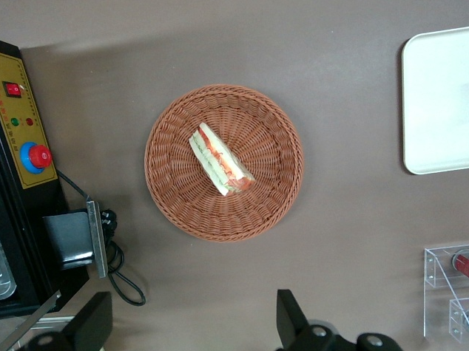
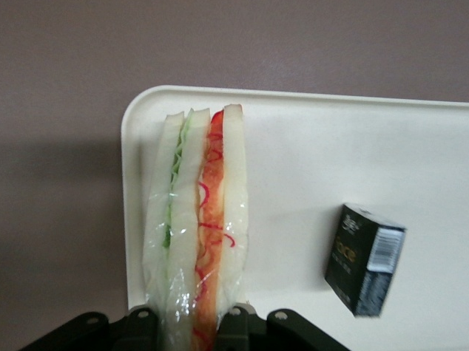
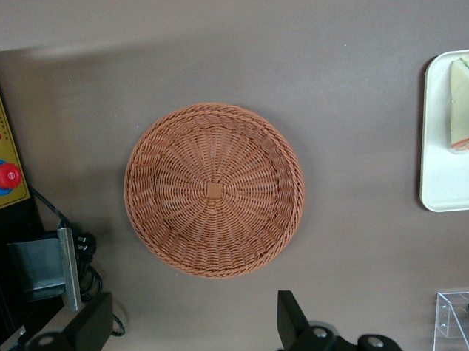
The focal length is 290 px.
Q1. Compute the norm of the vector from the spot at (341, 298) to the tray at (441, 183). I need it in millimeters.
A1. 277

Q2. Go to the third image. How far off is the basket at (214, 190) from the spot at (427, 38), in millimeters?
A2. 422

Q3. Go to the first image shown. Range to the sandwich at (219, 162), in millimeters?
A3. 476

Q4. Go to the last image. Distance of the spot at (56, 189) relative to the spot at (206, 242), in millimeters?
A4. 296

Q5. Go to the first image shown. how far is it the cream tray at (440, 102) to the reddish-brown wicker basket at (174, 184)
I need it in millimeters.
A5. 543

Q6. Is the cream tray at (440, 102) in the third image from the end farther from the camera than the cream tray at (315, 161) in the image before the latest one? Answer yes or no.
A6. yes

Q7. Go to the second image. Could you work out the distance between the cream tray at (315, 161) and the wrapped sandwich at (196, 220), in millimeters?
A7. 151

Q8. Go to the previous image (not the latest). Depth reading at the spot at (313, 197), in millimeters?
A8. 247

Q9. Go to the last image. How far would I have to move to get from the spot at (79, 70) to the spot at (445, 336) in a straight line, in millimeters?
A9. 842

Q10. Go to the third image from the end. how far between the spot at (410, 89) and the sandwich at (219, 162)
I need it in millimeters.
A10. 398

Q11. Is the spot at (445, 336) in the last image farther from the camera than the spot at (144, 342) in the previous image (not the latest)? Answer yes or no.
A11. yes

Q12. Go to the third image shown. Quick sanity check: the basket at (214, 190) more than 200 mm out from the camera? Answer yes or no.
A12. yes

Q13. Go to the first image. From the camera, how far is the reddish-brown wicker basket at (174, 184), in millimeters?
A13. 574

